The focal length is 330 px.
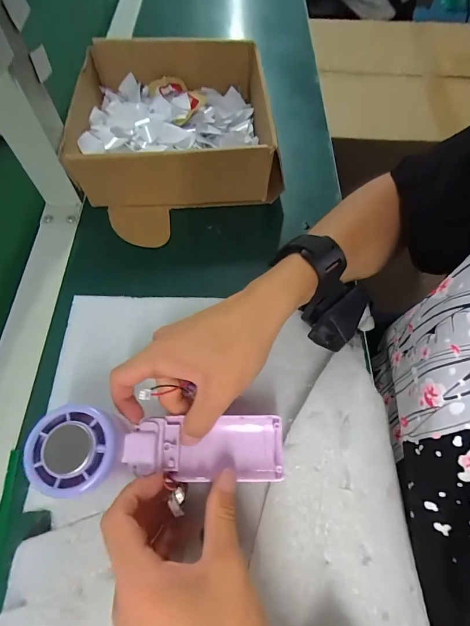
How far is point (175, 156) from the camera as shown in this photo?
31.6 centimetres

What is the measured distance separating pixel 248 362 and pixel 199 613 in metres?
0.13

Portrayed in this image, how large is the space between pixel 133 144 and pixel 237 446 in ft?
1.08

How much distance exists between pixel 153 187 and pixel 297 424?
27.3 cm

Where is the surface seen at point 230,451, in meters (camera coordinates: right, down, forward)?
(-0.004, 0.101, 0.241)

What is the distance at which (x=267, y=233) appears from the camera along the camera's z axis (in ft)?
1.23

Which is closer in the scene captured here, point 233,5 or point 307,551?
point 307,551

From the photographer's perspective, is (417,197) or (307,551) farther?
(417,197)

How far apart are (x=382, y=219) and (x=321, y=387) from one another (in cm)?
15.1

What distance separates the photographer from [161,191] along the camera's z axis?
0.36 metres

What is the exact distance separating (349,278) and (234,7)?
34.07 inches

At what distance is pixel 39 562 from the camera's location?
22.6cm

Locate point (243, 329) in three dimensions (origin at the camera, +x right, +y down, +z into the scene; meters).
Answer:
(0.006, 0.011, 0.228)

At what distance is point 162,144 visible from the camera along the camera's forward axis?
0.37 metres

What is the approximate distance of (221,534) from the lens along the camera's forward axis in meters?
0.19

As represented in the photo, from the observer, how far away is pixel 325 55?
0.81 m

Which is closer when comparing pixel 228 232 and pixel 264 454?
pixel 264 454

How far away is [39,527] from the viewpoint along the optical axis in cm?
23.8

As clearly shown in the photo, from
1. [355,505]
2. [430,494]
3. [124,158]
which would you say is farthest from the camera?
[124,158]

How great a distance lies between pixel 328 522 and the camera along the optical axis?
0.774 feet

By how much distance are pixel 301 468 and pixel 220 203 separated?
283 mm

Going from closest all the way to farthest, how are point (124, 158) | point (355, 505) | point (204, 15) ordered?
1. point (355, 505)
2. point (124, 158)
3. point (204, 15)

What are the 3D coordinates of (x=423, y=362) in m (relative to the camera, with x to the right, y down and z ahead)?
(0.128, 0.033, 0.225)
